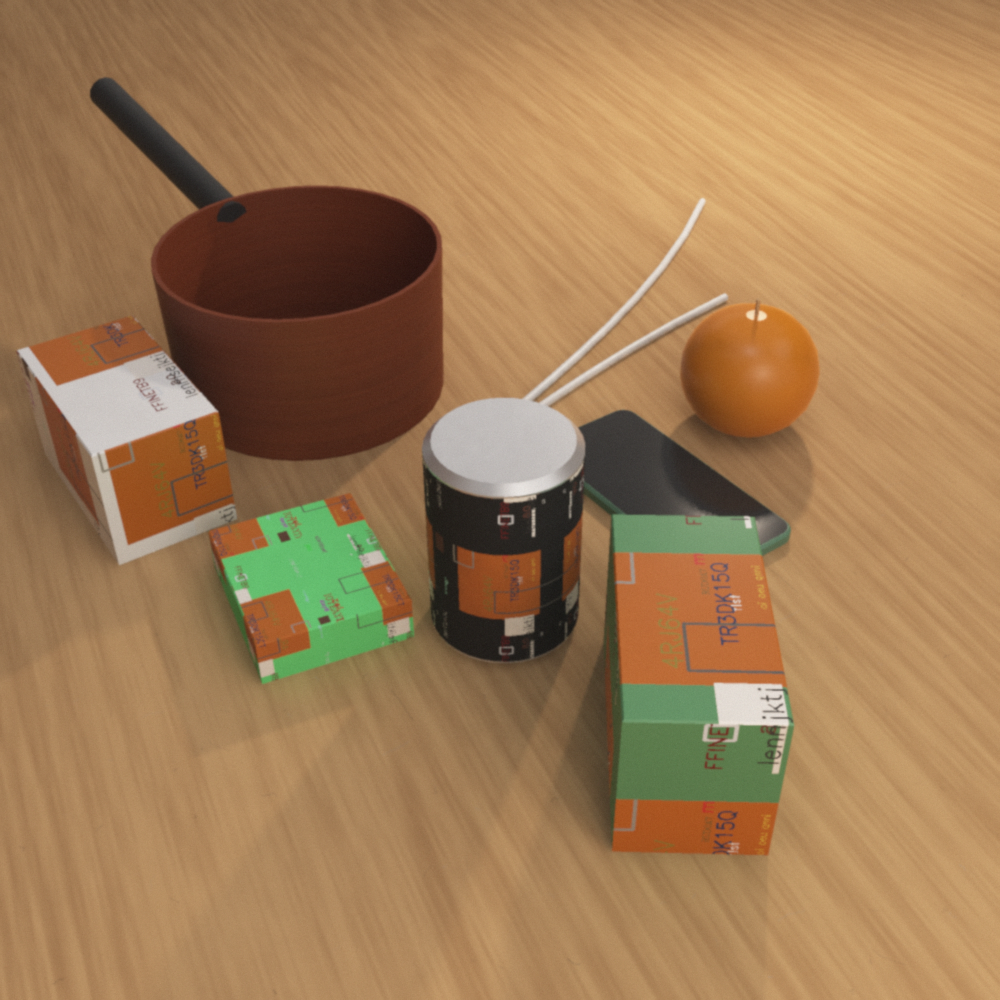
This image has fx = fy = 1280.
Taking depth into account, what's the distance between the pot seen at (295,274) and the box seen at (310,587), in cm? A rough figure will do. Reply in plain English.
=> My estimate is 30 centimeters.
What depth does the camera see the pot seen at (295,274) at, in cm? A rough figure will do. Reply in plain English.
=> It's 85 centimeters away.
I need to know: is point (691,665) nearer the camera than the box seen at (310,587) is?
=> Yes
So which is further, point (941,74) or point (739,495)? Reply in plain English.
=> The more distant is point (941,74).
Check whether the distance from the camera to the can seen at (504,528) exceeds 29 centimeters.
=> Yes
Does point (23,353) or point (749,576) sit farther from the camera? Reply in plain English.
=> It's point (23,353).
